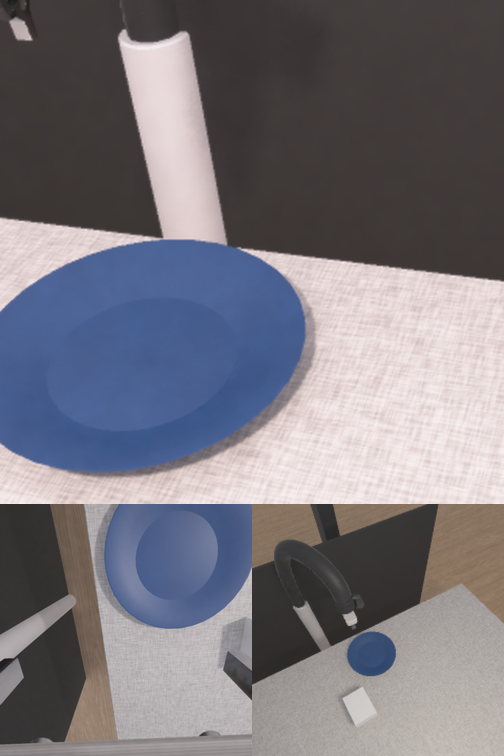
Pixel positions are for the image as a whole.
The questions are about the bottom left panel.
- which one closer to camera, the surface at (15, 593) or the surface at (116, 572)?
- Comparing the surface at (15, 593) and the surface at (116, 572), the smaller distance from the camera belongs to the surface at (116, 572).
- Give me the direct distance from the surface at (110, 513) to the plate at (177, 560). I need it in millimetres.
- The segment joining the surface at (110, 513) and the plate at (177, 560) has a length of 138mm.
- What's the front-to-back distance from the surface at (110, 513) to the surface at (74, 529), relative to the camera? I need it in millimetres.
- In this image, the surface at (74, 529) is behind the surface at (110, 513) by roughly 734mm.
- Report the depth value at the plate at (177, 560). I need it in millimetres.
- Seen from the camera, the plate at (177, 560) lies at a depth of 295mm.
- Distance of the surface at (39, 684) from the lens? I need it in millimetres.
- From the viewpoint of this photo, the surface at (39, 684) is 732mm away.
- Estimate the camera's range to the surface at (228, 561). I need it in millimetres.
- The range from the camera to the surface at (228, 561) is 290mm.
